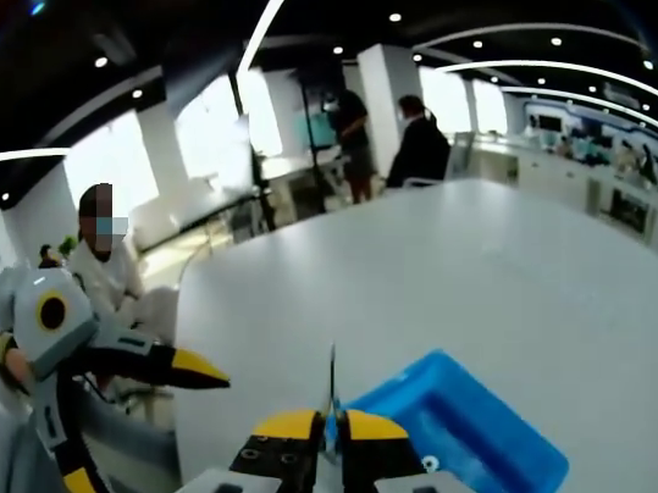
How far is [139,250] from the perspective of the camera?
3.442 m

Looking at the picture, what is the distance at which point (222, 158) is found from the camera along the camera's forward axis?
2.942 ft

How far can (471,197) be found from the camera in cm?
77.7

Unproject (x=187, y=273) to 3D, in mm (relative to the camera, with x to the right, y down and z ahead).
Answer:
(-372, 61, 607)

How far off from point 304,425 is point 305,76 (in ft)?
6.338

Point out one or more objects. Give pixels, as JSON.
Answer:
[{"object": "washer", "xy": [430, 463]}]

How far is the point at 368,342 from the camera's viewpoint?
30.4 cm

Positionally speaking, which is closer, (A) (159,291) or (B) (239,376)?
(B) (239,376)

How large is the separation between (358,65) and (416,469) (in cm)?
486.4

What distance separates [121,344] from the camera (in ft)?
0.473

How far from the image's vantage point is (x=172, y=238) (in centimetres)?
366.2

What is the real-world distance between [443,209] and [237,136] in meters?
0.684

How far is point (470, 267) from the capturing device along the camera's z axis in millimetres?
412

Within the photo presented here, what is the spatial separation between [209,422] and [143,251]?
435.6 cm

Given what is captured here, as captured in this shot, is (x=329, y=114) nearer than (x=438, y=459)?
No

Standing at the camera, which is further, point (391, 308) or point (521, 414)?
point (391, 308)

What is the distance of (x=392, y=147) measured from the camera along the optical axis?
3.655 meters

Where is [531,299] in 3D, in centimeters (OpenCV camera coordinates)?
(31.4, 6.8, 30.5)
